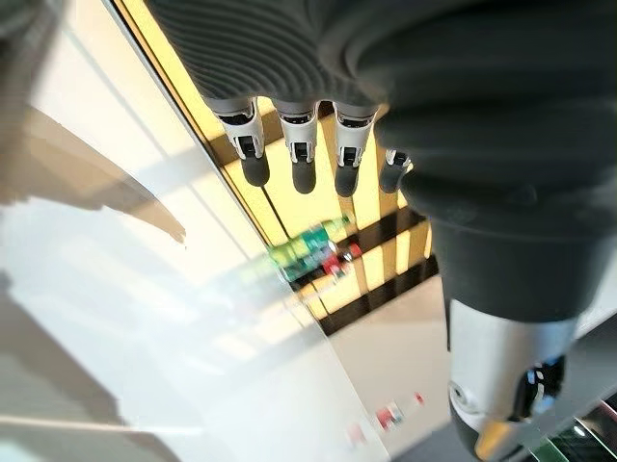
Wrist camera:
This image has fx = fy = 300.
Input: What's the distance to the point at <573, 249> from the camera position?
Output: 2.4 inches
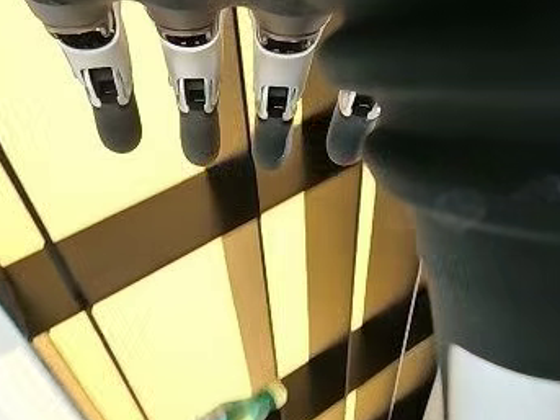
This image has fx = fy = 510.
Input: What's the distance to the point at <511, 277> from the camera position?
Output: 2.7 inches
